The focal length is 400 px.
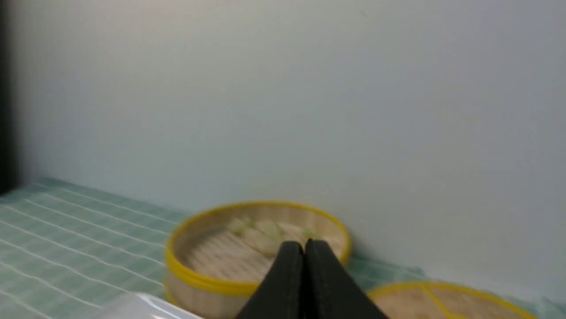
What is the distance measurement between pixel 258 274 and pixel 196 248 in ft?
0.370

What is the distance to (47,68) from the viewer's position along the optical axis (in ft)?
3.111

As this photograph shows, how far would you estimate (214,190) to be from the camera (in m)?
0.794

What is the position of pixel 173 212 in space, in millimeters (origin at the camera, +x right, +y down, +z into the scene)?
(-254, 99, 863)

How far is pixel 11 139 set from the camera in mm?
1098

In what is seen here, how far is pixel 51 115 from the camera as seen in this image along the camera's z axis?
0.985m

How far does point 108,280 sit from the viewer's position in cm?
62.8

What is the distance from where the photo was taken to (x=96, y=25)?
836 mm

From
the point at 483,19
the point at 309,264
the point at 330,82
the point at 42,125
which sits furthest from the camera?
the point at 42,125

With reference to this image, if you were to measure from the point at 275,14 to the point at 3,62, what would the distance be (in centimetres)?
81.4

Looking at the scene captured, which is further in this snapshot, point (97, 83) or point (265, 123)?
point (97, 83)

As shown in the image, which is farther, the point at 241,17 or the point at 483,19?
the point at 241,17

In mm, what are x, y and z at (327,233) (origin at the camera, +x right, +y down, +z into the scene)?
(58, 108, 650)

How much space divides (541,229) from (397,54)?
304 millimetres

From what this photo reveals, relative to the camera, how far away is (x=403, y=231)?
2.064 feet

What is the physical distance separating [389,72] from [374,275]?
30.8cm

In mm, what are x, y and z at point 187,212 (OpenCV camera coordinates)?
(-220, 95, 844)

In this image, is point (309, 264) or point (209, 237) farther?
point (209, 237)

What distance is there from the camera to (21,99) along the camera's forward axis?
102.7 centimetres

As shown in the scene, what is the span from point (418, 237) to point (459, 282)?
0.089 metres

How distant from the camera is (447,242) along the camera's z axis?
1.974 feet

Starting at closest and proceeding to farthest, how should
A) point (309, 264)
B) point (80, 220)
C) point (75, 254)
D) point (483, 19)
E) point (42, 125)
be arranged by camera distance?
point (309, 264) < point (483, 19) < point (75, 254) < point (80, 220) < point (42, 125)

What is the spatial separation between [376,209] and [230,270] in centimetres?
24.7
